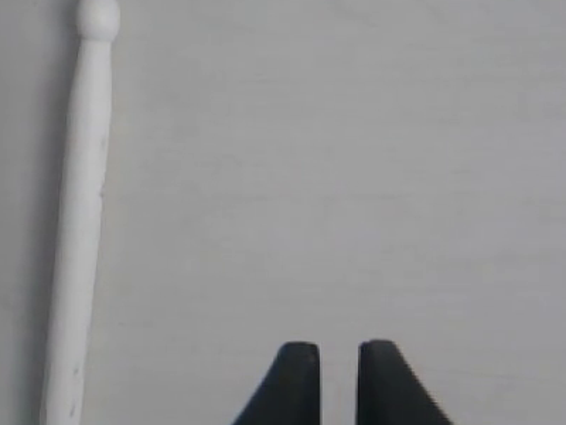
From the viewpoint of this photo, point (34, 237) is 0.262 m away.
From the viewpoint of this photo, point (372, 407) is 0.094 m away.
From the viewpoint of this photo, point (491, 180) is 0.228 m away.
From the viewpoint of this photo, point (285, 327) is 0.250 m away.
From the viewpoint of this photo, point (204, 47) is 0.239 m away.
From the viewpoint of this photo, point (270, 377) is 0.102 m away.
